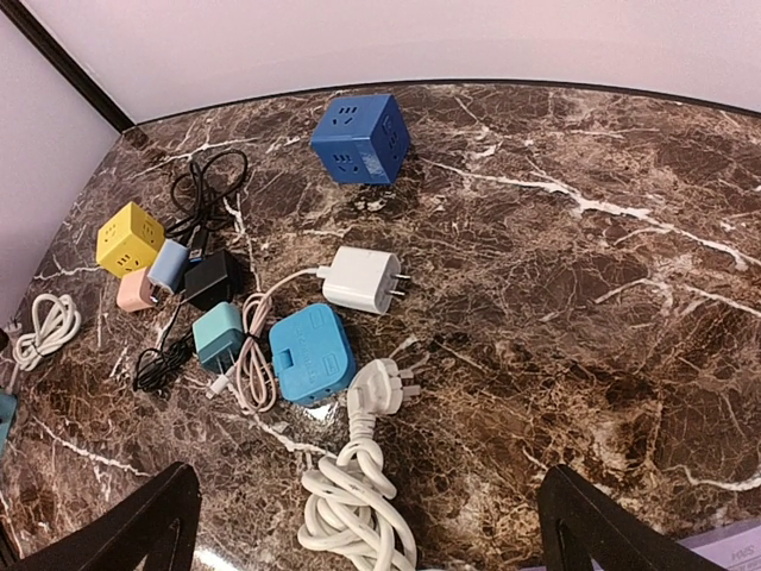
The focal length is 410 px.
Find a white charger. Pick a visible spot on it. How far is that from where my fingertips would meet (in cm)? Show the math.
Where the fingertips would meet: pixel (370, 493), depth ≈ 9.4 cm
White charger: pixel (363, 276), depth ≈ 28.1 cm
Ahead = object depth - fingertip depth = 28.1 - 9.4 = 18.7 cm
Right of the fingertips ≈ -0.4 cm
Down from the fingertips ≈ -5.9 cm
Straight-line distance = √(ahead² + right² + down²) = √(18.7² + (-0.4)² + (-5.9)²) = 19.6 cm
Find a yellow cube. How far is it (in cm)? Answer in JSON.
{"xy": [131, 240], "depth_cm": 37.9}
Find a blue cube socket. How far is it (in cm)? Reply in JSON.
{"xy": [360, 137], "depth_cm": 30.2}
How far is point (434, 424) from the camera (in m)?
0.24
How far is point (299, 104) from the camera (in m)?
0.47
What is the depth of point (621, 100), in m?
0.30
